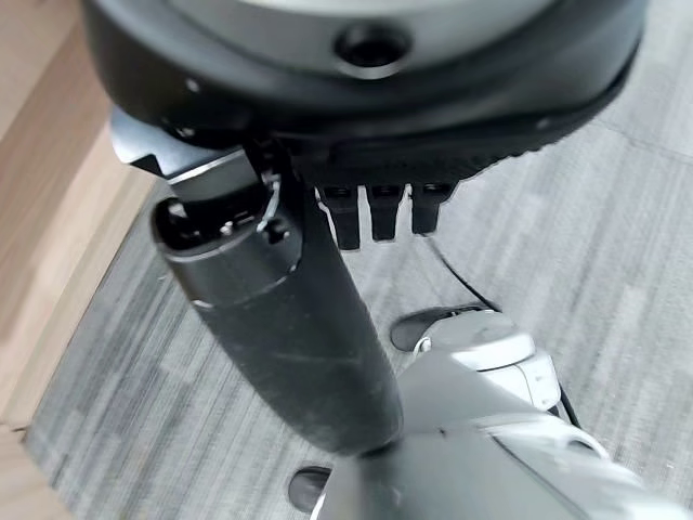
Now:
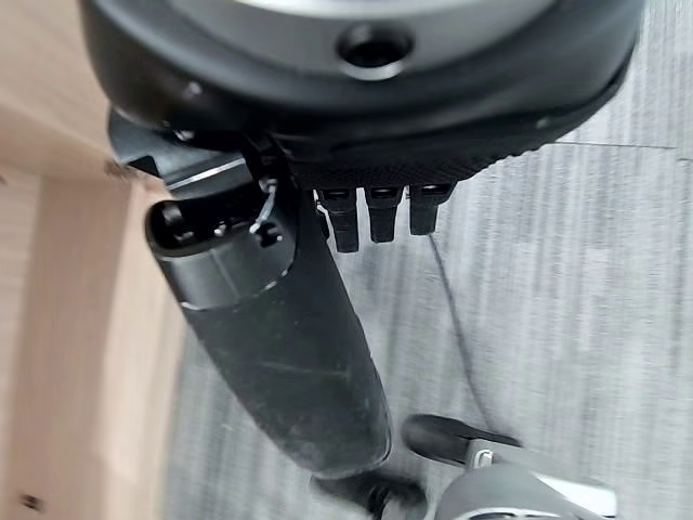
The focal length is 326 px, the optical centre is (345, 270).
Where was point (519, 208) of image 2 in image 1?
hidden
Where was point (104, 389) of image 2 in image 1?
[74, 179]
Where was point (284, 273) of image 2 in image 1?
on the gripper
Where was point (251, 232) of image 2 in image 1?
moved
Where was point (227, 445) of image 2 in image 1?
hidden
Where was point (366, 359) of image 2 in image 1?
on the gripper
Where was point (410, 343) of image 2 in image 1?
hidden
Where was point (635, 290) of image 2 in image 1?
[585, 242]
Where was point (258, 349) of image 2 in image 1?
on the gripper
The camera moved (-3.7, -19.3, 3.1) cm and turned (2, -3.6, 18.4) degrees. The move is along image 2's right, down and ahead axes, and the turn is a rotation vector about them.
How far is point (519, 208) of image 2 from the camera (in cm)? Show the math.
Match in image 1: hidden, so can't triangulate
Estimated depth ≈ 55.0 cm
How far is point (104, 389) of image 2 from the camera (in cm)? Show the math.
Match in image 1: (74, 179)
Lens distortion: small
Without the rotation = (74, 179) rotated by (-2, 3.6, -18.4) degrees = (96, 277)
Disparity in y = 277 − 389 = -112 px
Pixels from centre = 277 − 270 = 7 px
Depth = (focal length × move down − pixels from centre × move ahead) ÷ disparity = (326 × (-19.3) − 7 × 3.1) ÷ (-112) = (-6291.8 − 21.7) ÷ (-112) = -6313.5 ÷ (-112) = 56.4 cm
